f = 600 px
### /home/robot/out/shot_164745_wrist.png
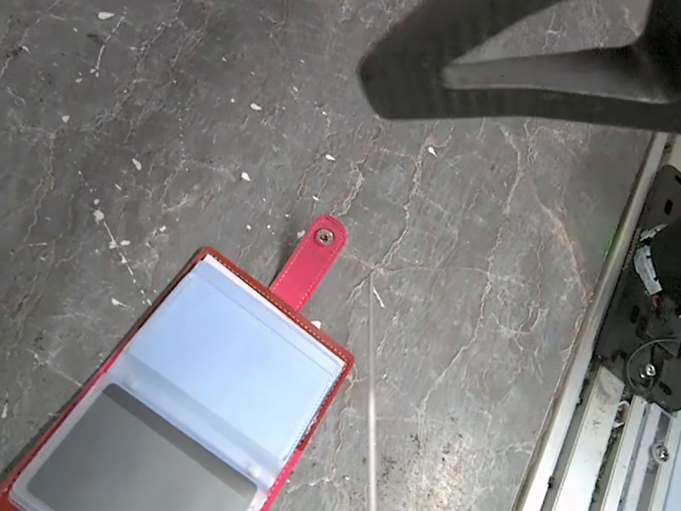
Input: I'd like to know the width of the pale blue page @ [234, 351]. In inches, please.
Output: 2.4 in
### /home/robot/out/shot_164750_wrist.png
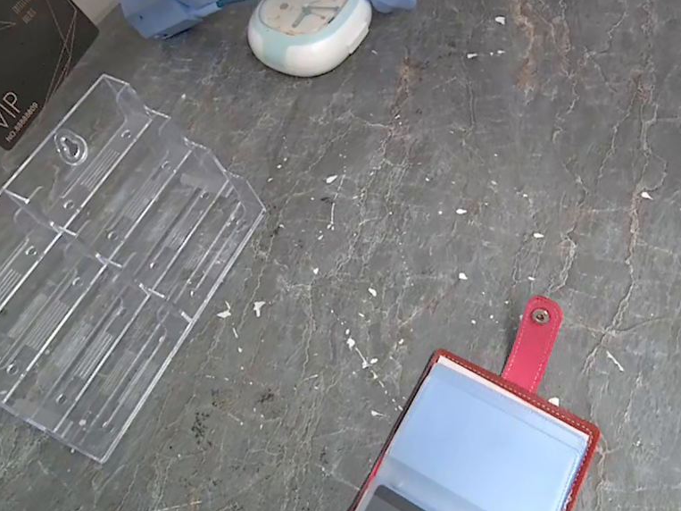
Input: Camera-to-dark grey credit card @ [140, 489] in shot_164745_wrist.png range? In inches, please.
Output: 10.7 in
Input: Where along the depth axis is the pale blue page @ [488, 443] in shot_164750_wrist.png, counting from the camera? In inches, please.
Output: 13.3 in
